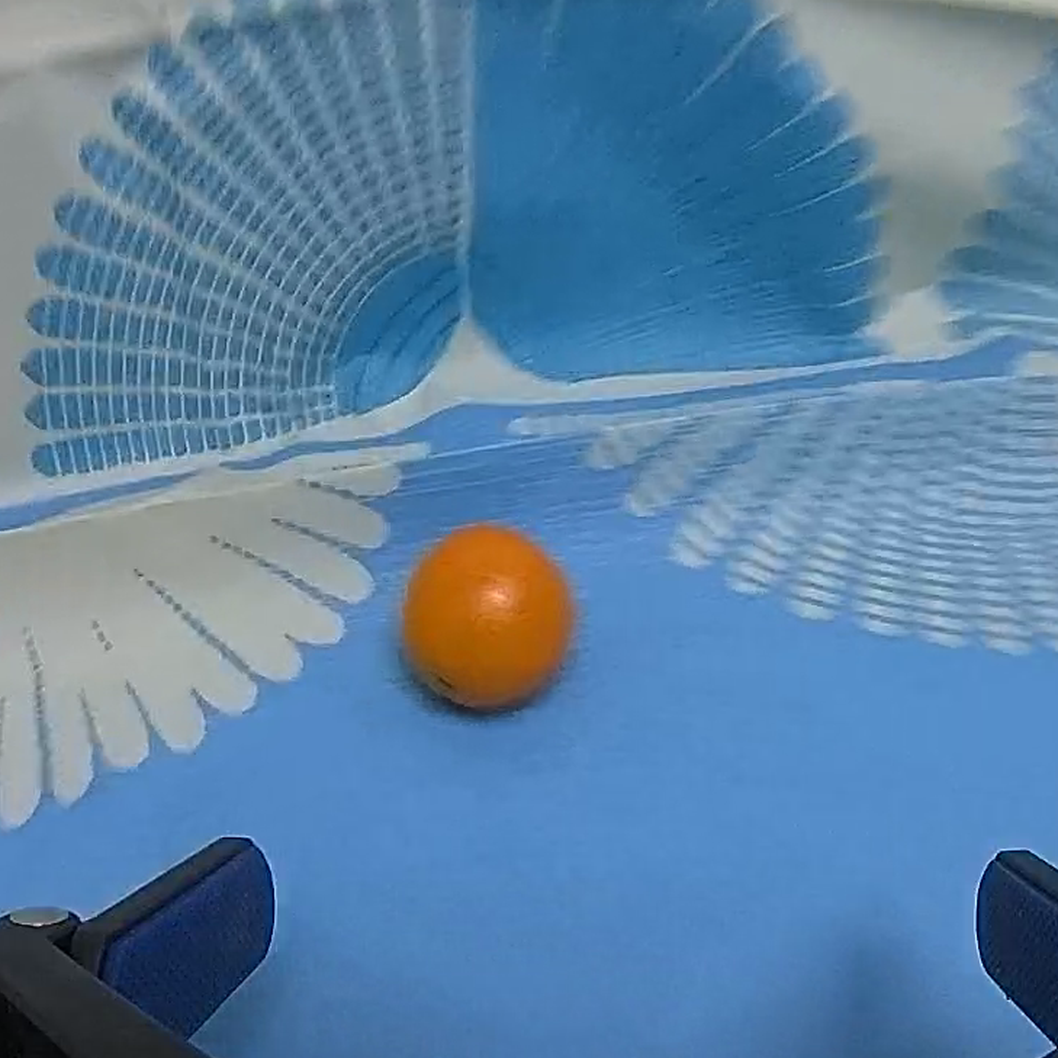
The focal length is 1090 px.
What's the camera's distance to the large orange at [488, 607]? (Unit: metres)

0.217 metres

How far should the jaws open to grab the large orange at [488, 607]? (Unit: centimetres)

3.5 centimetres

